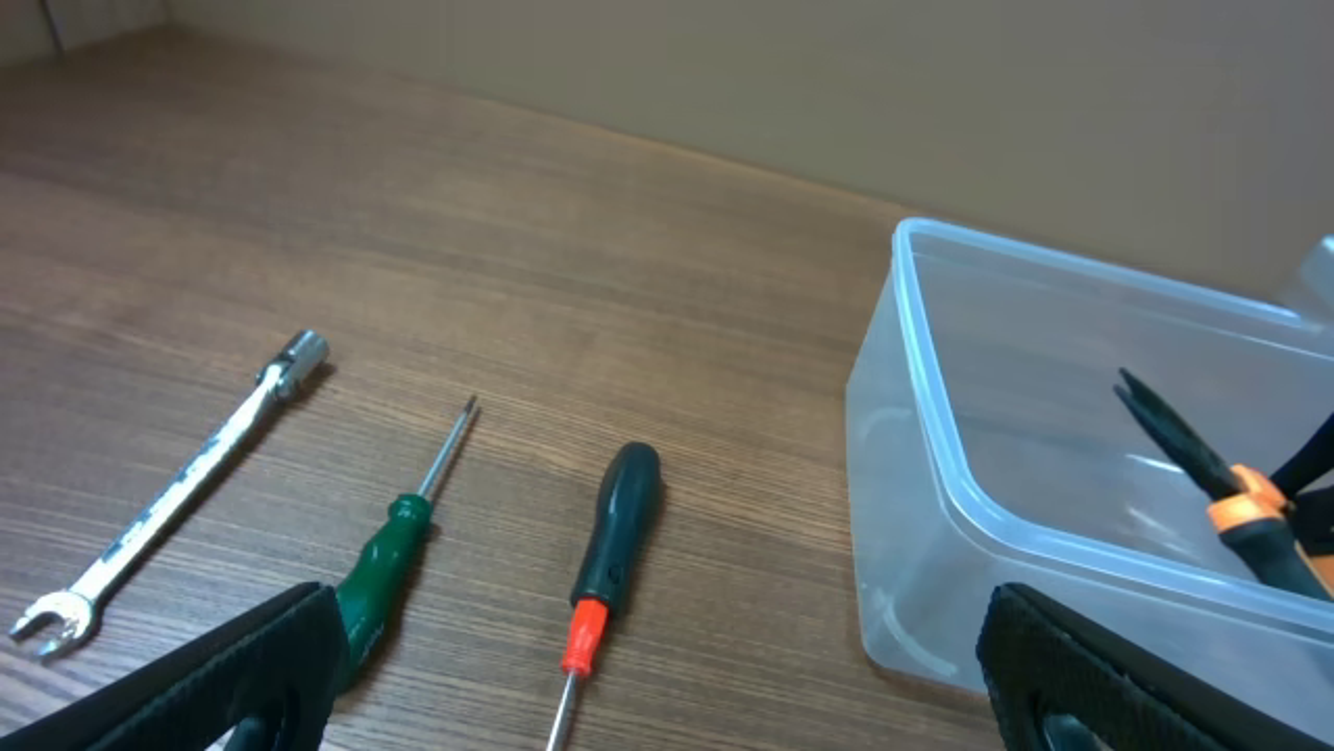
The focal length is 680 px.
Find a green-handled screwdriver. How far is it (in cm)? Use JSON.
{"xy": [372, 585], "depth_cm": 22.0}
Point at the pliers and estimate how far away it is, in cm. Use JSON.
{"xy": [1272, 518], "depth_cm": 24.9}
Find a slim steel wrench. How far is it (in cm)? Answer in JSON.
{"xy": [71, 606], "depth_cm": 20.5}
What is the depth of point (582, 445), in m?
0.300
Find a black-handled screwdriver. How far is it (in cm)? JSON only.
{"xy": [632, 480], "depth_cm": 26.9}
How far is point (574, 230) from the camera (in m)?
0.441
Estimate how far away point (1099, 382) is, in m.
0.352
